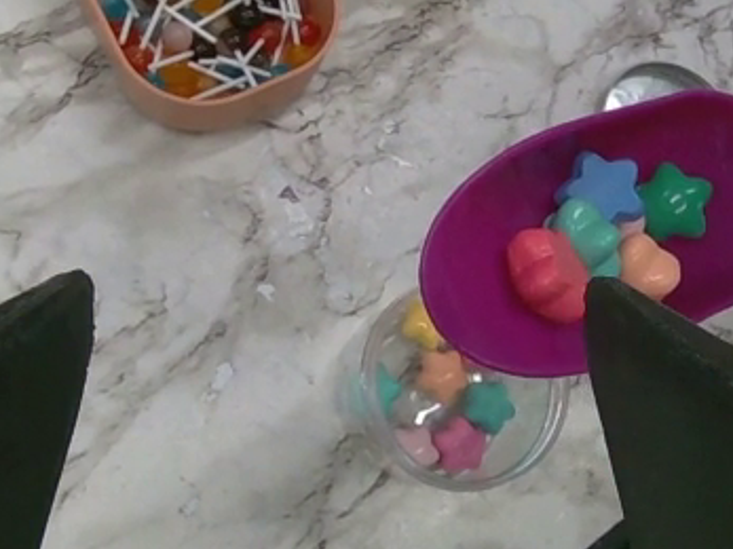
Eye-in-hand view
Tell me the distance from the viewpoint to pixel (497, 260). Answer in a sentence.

The picture puts pixel (497, 260) at a depth of 20 cm.

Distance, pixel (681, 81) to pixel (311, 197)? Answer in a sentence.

Pixel (681, 81) and pixel (311, 197) are 22 cm apart.

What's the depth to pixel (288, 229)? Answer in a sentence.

The camera sees pixel (288, 229) at a depth of 38 cm.

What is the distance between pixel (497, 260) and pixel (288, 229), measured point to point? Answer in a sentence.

Pixel (497, 260) and pixel (288, 229) sit about 20 cm from each other.

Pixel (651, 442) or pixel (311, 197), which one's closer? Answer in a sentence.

From the camera's viewpoint, the closer of pixel (311, 197) and pixel (651, 442) is pixel (651, 442).

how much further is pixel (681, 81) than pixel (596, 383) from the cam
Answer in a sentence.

The distance from the camera to pixel (681, 81) exceeds that to pixel (596, 383) by 30 cm.

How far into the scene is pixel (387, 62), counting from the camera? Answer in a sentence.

The distance from the camera to pixel (387, 62) is 41 cm.

